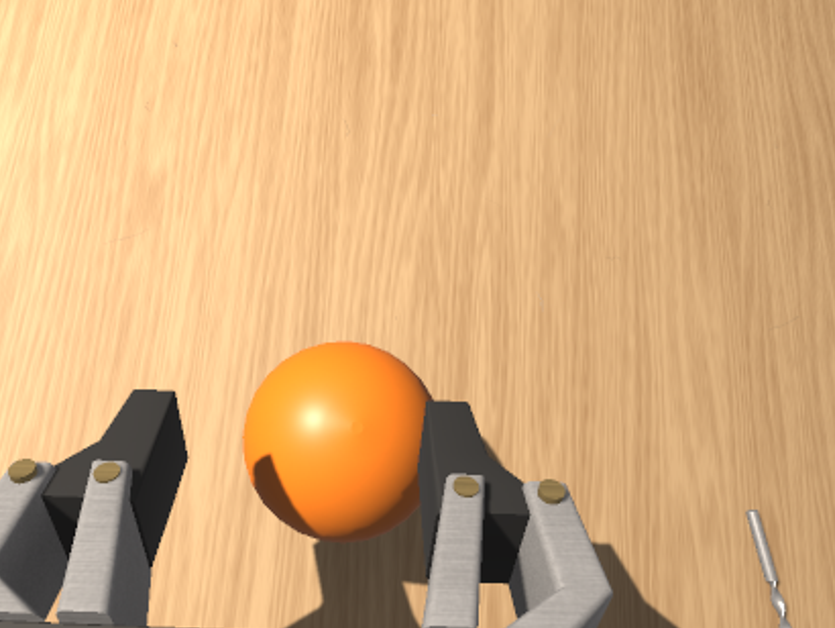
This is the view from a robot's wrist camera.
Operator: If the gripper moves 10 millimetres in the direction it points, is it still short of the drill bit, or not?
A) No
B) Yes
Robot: B) Yes
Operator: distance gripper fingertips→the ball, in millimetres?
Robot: 16 millimetres
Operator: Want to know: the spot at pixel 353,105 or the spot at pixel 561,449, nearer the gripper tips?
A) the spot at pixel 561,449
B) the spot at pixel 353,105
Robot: A) the spot at pixel 561,449
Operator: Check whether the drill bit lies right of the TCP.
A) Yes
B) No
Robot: A) Yes
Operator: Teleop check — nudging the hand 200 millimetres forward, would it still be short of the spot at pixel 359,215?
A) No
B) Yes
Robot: A) No
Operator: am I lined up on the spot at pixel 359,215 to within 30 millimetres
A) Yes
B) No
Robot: A) Yes
